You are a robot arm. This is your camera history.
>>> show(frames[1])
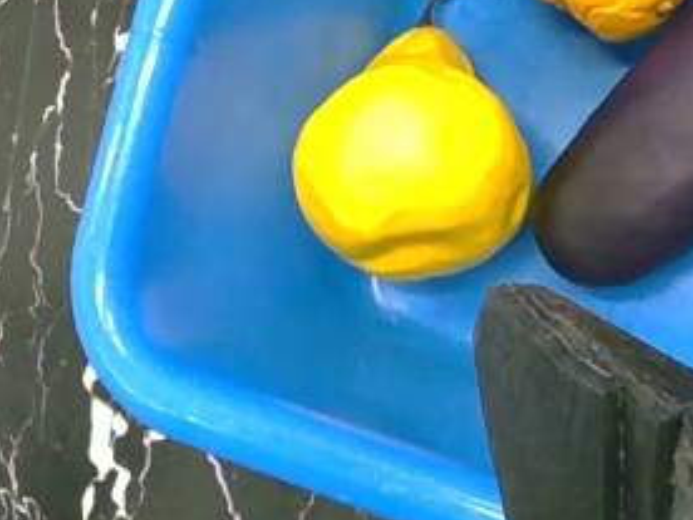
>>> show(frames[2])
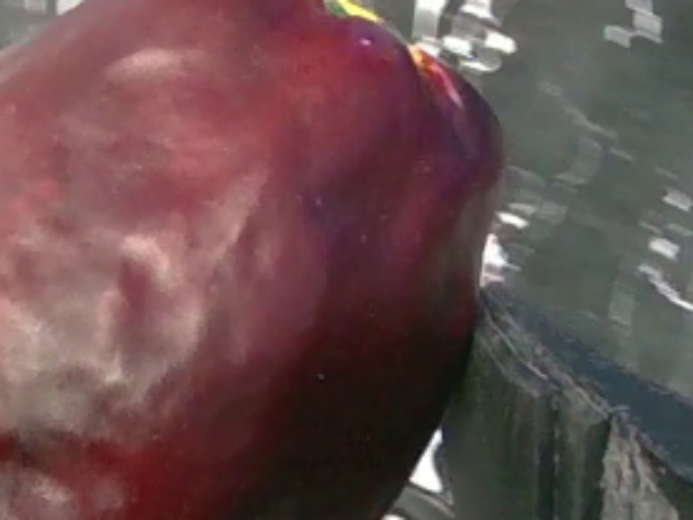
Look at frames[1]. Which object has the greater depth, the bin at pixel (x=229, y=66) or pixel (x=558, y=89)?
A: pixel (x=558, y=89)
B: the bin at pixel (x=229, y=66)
A
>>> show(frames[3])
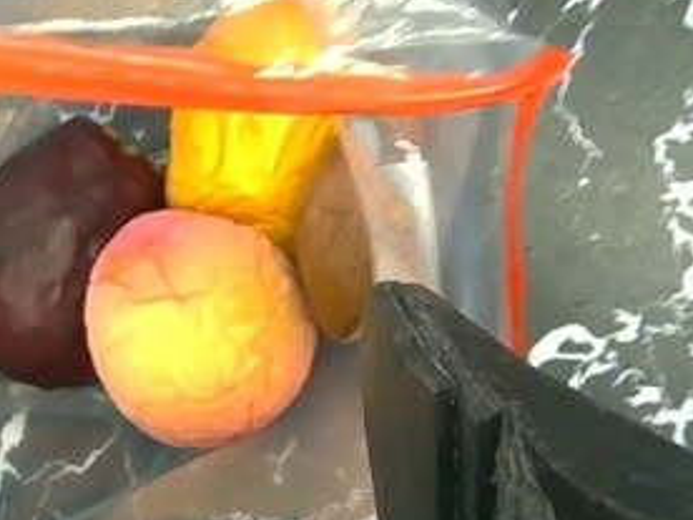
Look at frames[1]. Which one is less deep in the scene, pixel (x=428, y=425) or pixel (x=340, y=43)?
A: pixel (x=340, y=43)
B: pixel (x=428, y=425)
B
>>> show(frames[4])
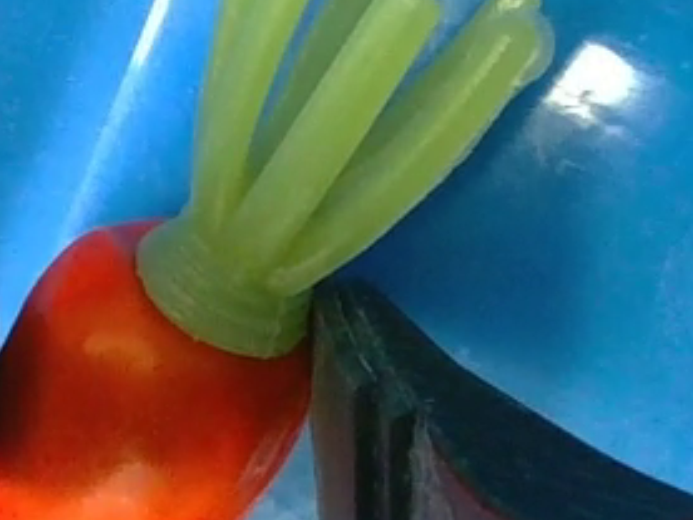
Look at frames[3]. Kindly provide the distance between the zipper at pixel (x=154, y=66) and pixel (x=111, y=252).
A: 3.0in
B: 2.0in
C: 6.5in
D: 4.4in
C
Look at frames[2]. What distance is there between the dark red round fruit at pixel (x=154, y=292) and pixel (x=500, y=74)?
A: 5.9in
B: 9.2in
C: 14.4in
B
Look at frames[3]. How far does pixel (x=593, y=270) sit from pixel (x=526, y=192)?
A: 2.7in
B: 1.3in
B
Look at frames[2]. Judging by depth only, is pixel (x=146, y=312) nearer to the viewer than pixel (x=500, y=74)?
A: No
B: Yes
B
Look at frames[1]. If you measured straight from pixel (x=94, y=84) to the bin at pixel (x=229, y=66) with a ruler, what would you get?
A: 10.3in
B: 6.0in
B
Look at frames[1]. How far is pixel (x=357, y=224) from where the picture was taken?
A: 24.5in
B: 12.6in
B
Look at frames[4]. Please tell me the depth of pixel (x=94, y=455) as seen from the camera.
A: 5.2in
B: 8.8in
A
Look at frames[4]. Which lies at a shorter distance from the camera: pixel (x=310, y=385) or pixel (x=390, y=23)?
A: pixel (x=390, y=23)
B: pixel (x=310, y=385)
A
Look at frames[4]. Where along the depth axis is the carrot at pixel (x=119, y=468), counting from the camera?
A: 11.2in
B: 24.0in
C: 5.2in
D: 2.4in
C
